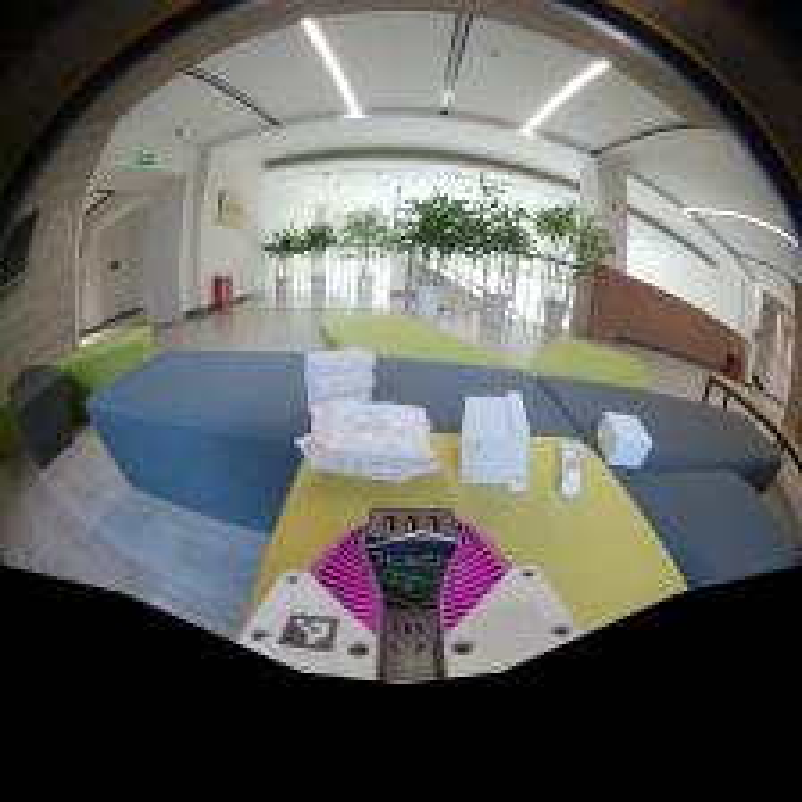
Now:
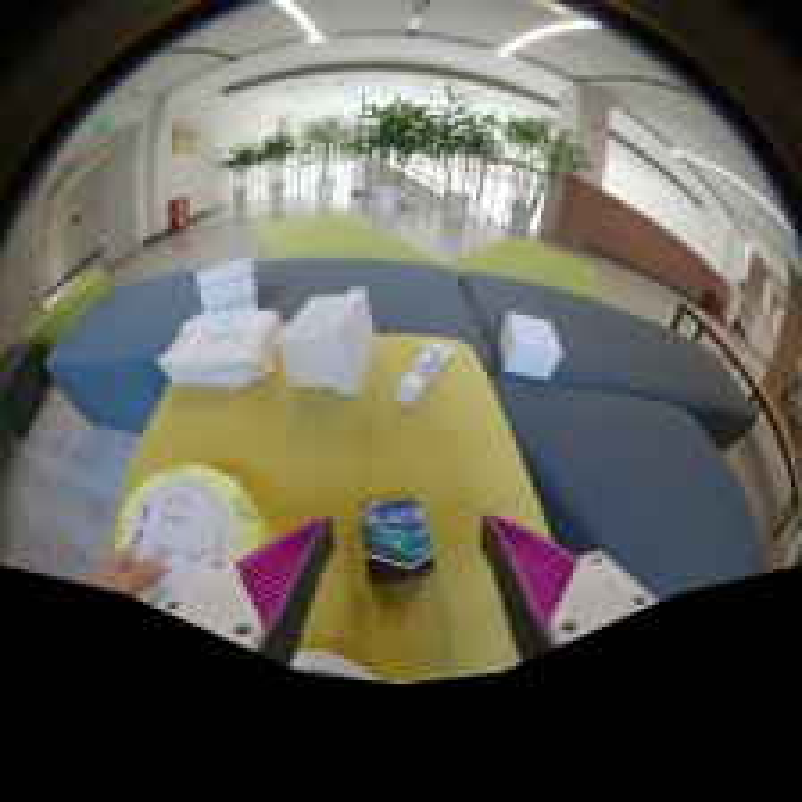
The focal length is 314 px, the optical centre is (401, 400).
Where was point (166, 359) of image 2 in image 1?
[313, 442]
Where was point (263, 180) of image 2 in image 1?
[304, 271]
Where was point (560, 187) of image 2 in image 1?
[589, 279]
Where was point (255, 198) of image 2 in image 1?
[297, 289]
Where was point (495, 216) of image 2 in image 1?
[530, 316]
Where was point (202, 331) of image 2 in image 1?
[348, 418]
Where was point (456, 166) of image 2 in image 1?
[492, 265]
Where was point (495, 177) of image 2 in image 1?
[528, 274]
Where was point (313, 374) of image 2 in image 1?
[488, 472]
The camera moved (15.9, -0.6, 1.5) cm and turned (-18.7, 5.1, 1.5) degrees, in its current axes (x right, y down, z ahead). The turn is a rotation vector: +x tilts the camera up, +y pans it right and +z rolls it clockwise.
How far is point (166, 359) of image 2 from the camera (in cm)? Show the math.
In image 1: (313, 442)
Lens distortion: too large to triangulate
Depth: about 29.7 cm
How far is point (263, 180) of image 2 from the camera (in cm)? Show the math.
In image 1: (304, 271)
Lens distortion: too large to triangulate
Depth: about 433.4 cm
